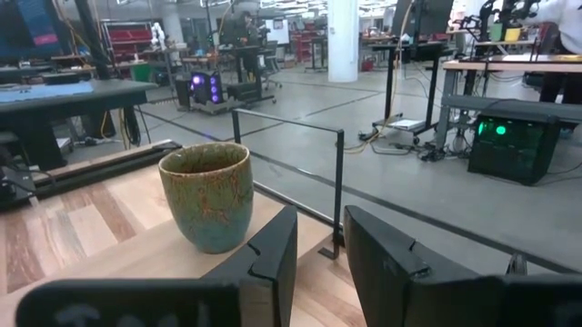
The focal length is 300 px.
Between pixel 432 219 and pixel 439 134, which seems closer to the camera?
pixel 432 219

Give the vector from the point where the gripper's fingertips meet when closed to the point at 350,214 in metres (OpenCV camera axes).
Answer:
(0.009, -0.002, -0.013)

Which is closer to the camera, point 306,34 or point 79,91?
point 79,91

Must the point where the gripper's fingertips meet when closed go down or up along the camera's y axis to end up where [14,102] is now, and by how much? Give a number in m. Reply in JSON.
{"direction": "up", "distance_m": 0.197}

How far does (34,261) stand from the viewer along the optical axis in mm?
423

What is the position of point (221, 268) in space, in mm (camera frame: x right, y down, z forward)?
(-15, 22, 62)

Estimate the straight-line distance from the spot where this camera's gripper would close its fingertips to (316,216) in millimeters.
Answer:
338

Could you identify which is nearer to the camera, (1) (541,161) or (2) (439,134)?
(1) (541,161)

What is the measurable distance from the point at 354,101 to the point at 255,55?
5.677ft

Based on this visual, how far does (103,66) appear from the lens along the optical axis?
1313mm

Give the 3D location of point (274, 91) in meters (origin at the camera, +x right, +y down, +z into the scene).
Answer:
(-0.329, -1.369, 5.483)

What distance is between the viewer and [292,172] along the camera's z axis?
270.0 centimetres

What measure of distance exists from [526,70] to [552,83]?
49.0 cm

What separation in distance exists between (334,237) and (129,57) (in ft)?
19.312

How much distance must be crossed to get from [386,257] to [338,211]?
12.59 inches

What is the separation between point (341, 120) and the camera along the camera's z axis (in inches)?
152.64

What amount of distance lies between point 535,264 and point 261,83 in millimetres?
4560

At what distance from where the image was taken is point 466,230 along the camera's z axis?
1.784 meters

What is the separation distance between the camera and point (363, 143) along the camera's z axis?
3211 mm

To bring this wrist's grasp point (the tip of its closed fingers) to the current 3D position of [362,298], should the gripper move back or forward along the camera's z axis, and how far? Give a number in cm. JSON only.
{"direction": "back", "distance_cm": 2.3}

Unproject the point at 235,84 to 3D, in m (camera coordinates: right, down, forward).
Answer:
(-0.881, -1.263, 4.652)

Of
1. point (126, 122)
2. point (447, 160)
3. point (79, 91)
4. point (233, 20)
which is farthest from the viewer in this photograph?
point (233, 20)

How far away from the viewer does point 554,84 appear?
2.424m

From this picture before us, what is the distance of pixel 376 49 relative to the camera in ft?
9.946

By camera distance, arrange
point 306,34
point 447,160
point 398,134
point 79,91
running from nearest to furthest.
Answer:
point 79,91 < point 447,160 < point 398,134 < point 306,34

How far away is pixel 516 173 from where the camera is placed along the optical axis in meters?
2.267

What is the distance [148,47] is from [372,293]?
608.5 cm
